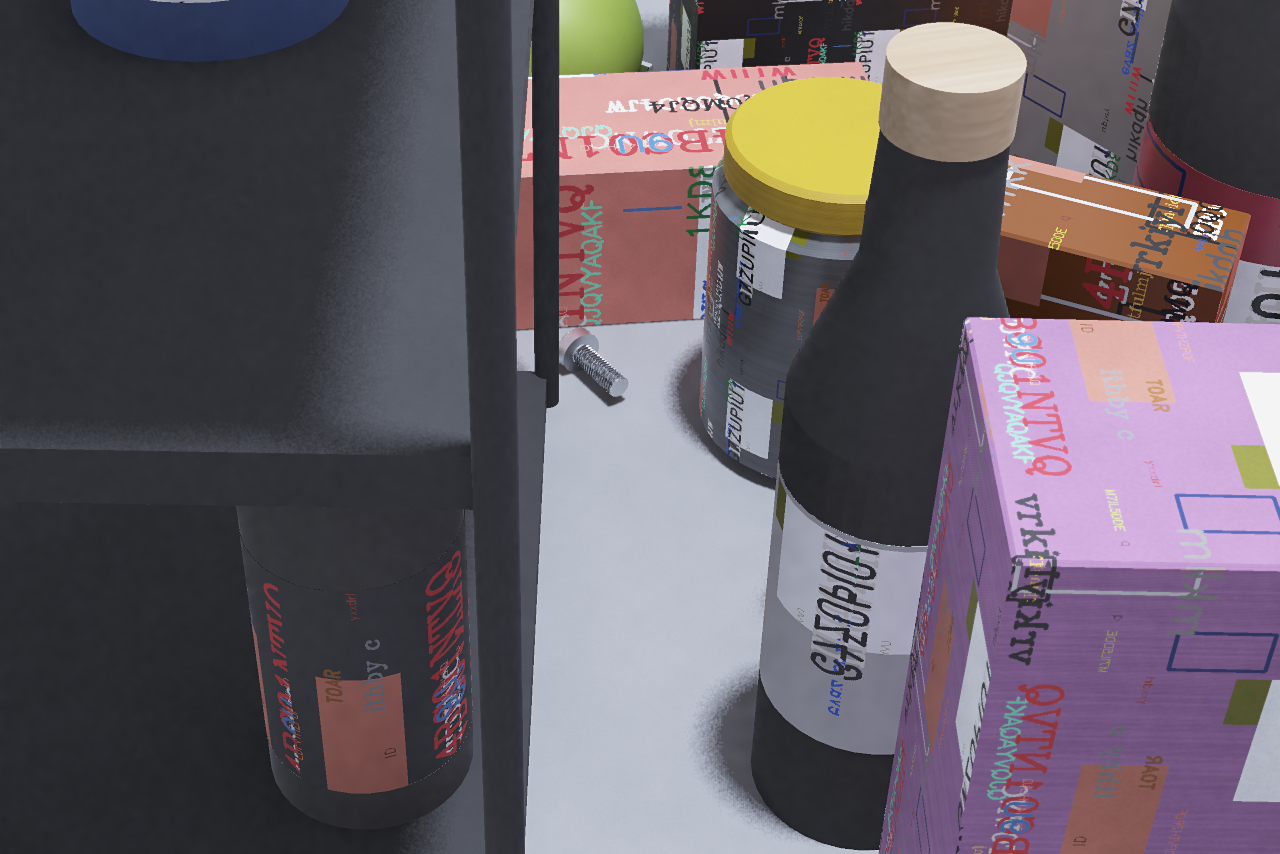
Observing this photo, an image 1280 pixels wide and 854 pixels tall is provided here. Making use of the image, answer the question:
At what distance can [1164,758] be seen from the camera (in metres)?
0.377

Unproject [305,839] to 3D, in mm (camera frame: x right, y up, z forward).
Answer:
(-89, -110, 548)

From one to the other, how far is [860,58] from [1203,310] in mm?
334

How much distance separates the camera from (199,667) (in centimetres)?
59.4

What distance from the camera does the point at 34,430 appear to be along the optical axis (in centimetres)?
36.8

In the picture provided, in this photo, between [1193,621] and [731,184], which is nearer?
[1193,621]

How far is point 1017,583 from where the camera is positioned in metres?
0.348

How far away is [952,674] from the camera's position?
0.403 metres

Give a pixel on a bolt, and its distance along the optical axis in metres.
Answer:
[589, 360], 0.713 metres

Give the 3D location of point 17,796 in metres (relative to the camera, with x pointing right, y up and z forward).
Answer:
(-0.169, -0.100, 0.556)

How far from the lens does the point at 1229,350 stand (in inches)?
15.41

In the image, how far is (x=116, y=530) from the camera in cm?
63.7

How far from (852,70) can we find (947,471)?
37.3 centimetres

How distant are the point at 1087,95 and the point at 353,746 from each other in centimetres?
33.7

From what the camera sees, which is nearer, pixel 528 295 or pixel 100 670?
pixel 100 670

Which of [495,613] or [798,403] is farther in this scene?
[798,403]

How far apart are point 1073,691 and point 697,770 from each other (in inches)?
9.23

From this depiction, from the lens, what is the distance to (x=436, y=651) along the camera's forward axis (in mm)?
520
